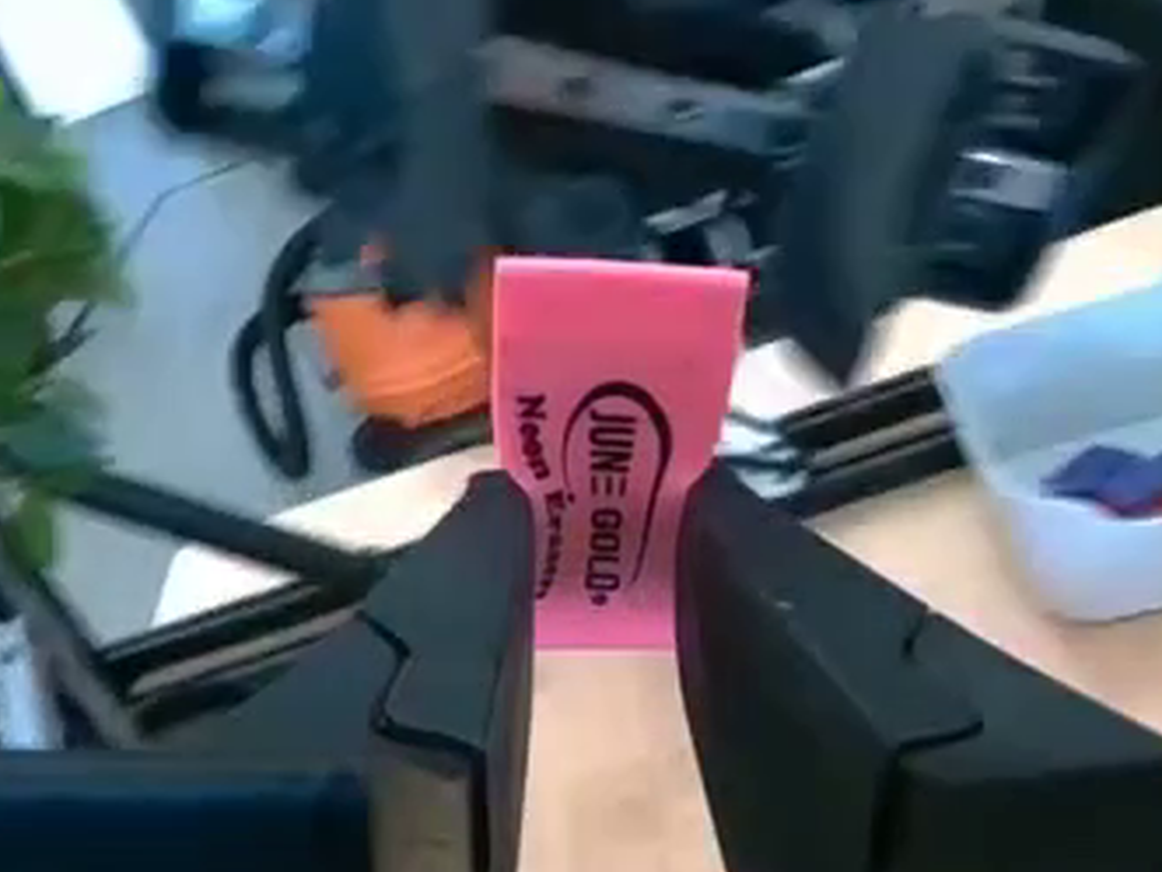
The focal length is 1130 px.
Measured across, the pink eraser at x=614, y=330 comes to 18 millimetres.
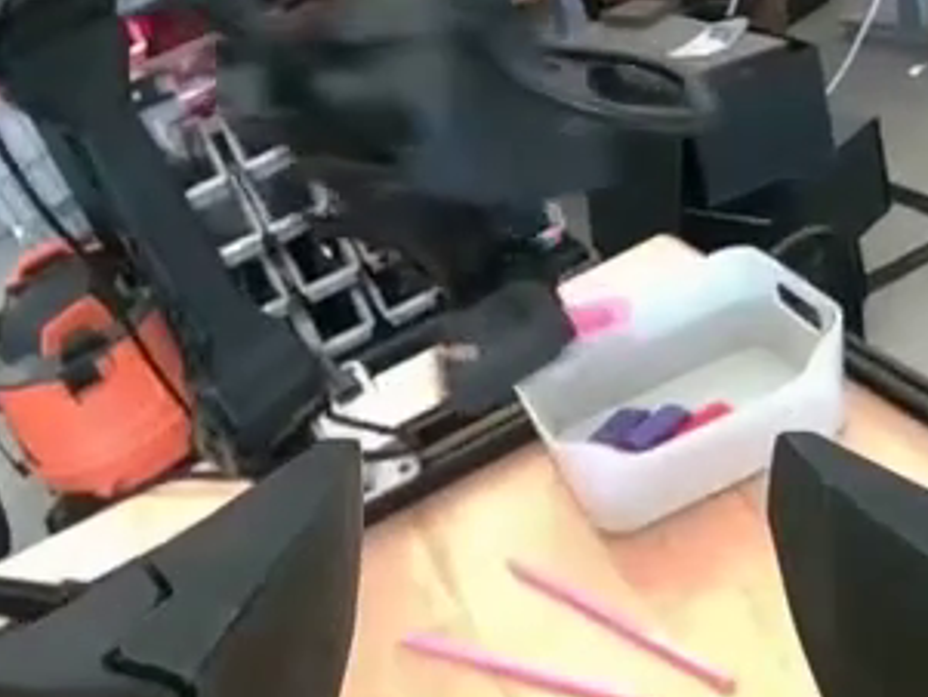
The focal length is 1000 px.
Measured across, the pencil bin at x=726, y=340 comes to 199 millimetres.
